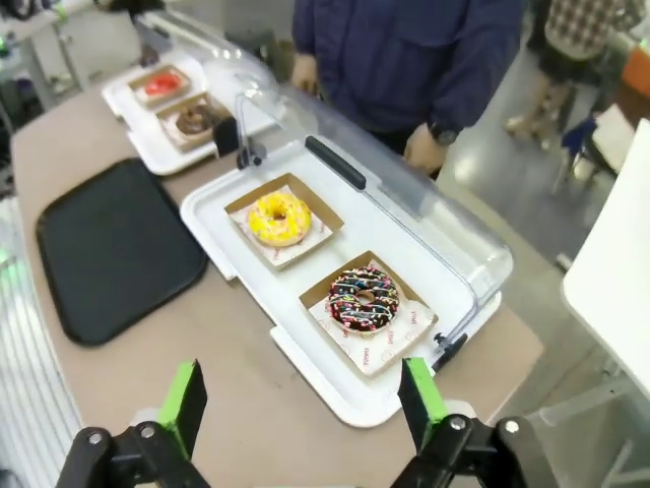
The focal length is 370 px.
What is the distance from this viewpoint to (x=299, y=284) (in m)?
0.520

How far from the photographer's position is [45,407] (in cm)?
49.0

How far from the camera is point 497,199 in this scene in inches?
72.01

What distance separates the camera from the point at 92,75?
2.534 m

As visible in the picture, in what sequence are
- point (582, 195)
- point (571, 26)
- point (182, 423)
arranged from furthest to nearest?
point (582, 195)
point (571, 26)
point (182, 423)

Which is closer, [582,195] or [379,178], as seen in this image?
[379,178]

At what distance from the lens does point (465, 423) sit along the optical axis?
3.78 inches

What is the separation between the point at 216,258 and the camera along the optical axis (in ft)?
1.676

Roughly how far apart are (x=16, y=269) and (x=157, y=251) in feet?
1.559

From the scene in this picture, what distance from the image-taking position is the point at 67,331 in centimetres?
44.2

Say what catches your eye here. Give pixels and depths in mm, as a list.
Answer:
- sprinkled chocolate donut (363,297): 493 mm

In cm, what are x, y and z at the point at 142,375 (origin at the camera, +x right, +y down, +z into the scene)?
(-24.4, 16.5, 42.9)

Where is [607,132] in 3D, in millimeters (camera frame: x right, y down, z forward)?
(1574, -661, 1538)

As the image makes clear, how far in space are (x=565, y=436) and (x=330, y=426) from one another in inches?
49.95

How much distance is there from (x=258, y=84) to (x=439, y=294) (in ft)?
1.368

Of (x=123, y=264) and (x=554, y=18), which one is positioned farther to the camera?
(x=554, y=18)

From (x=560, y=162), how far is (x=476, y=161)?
725 mm

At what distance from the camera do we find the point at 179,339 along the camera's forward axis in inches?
18.26
